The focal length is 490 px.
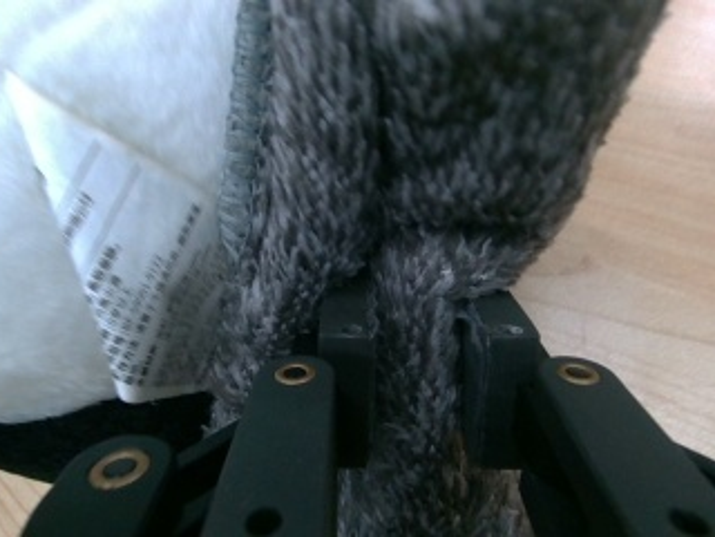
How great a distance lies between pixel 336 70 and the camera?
0.242 feet

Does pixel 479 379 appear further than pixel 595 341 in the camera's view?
No

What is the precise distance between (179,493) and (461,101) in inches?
2.59

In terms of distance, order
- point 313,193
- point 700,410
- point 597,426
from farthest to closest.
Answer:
point 700,410
point 313,193
point 597,426

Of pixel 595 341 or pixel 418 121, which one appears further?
pixel 595 341

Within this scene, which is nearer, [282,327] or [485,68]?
[485,68]

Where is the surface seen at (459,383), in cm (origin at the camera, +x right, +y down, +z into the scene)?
(1.8, 2.0, 8.5)

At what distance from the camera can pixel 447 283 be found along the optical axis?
3.34 inches

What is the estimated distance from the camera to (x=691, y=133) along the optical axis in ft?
0.55

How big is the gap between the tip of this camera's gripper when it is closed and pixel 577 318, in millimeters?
71

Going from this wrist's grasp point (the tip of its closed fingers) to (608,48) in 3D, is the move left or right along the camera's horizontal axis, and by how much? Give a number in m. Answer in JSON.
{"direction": "right", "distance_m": 0.022}

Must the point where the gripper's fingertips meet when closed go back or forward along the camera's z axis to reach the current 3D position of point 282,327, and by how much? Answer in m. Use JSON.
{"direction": "back", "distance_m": 0.023}

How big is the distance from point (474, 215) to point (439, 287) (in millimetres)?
14

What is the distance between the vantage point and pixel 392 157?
8.1 cm

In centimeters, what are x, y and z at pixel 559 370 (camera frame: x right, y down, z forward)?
(3.1, 1.5, 7.2)

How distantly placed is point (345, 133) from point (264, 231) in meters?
0.02

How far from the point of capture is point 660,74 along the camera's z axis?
17.7cm

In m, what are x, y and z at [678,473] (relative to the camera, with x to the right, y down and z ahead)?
(0.035, 0.022, 0.052)

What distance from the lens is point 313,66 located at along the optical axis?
0.07m

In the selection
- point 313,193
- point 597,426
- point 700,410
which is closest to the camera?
point 597,426

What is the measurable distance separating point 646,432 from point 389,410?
0.04 metres

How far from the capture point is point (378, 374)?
0.09 meters

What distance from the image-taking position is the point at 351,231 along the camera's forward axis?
0.279ft

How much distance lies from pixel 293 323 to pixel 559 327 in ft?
0.32

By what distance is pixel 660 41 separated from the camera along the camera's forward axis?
18.3 cm

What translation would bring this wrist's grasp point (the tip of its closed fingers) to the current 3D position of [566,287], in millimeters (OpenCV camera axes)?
(57, -2, 44)

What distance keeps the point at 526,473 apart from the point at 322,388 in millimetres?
35
